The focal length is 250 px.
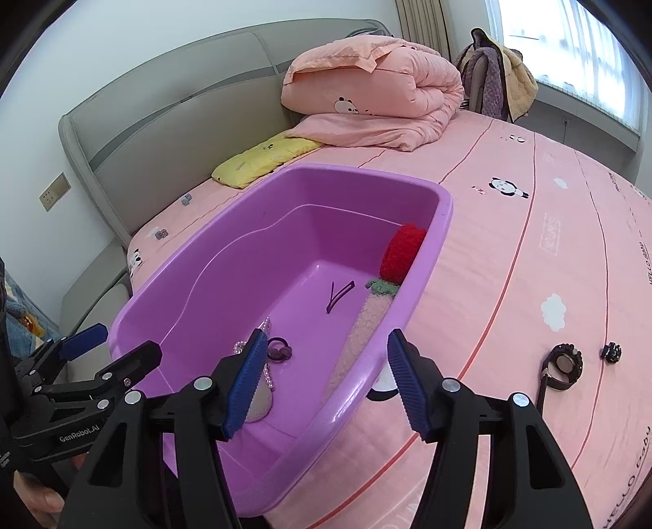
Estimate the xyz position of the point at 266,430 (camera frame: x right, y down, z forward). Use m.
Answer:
(-0.082, 0.204, 0.281)

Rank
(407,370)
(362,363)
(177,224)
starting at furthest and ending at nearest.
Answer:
(177,224), (362,363), (407,370)

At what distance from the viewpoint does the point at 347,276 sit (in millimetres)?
433

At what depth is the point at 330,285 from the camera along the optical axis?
0.427 m

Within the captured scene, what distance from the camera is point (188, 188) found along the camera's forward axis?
85.9 cm

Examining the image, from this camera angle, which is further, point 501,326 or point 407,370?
point 501,326

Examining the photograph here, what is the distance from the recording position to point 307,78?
73.6cm

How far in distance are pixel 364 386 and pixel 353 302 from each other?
265 mm

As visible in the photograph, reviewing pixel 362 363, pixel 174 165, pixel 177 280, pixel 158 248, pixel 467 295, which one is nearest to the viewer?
pixel 362 363

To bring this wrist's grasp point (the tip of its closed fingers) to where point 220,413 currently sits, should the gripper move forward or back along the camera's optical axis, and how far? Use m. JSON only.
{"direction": "back", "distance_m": 0.063}

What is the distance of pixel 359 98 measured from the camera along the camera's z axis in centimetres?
70.4

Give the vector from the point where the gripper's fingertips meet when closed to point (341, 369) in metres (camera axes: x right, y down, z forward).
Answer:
(0.010, 0.041, 0.070)

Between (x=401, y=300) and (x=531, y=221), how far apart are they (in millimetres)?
527

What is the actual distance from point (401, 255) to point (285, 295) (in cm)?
25.1

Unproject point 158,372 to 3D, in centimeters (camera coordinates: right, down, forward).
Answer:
(-19.5, 11.0, 22.5)

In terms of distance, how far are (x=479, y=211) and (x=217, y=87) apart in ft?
3.335

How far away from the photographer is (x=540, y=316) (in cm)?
29.6

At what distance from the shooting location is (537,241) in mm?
393

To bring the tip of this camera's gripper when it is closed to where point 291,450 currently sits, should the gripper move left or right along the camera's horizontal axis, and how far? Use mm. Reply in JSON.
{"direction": "left", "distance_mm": 21}

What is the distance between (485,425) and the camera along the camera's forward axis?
61 mm

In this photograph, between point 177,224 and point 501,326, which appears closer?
point 501,326

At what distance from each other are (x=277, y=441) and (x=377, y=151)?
0.862 m

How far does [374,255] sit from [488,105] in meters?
1.431

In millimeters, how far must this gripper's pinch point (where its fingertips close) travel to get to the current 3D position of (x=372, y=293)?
110

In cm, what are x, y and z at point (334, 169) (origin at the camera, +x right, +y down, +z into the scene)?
(0.9, -15.0, 32.2)

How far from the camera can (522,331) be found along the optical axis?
29.3 cm

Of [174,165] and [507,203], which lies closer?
[507,203]
